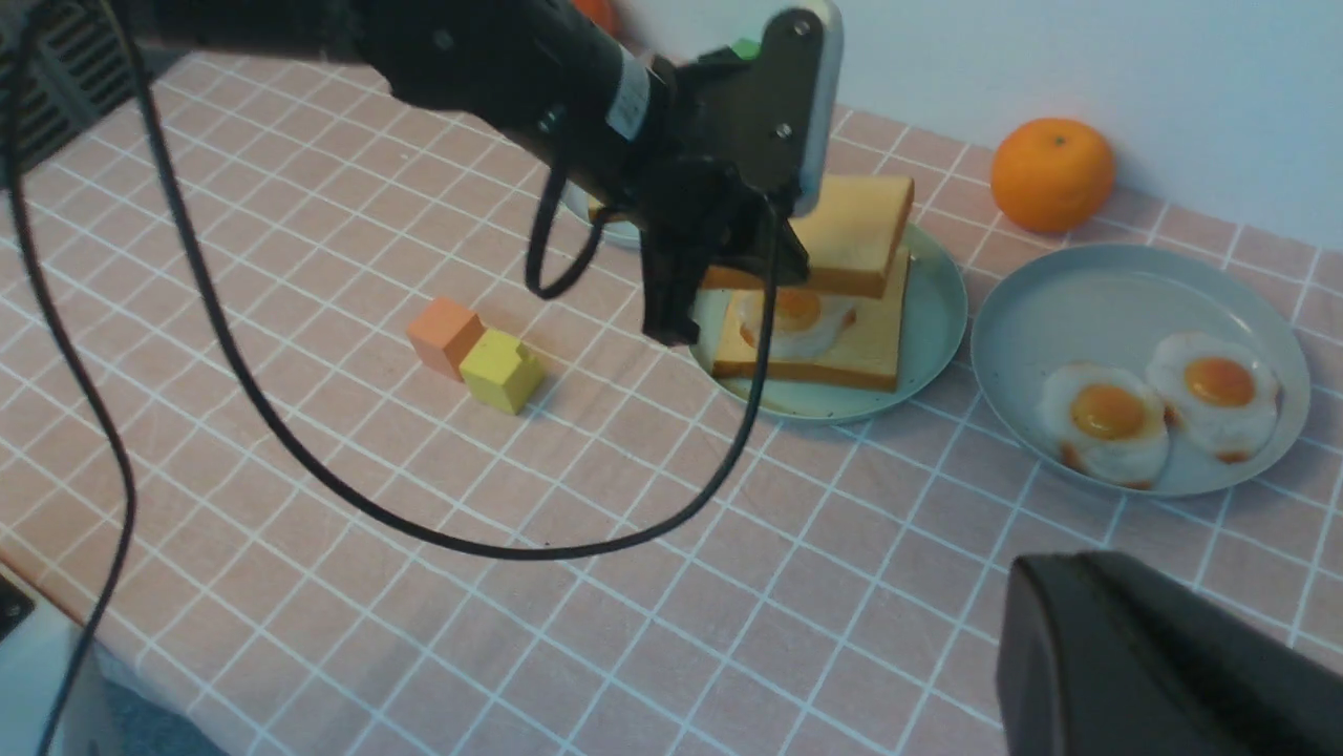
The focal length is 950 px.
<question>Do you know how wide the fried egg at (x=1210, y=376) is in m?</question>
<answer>0.08 metres</answer>
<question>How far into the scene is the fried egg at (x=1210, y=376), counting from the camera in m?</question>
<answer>0.57 metres</answer>
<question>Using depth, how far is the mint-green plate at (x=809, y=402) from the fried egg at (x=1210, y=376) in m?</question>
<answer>0.24 metres</answer>
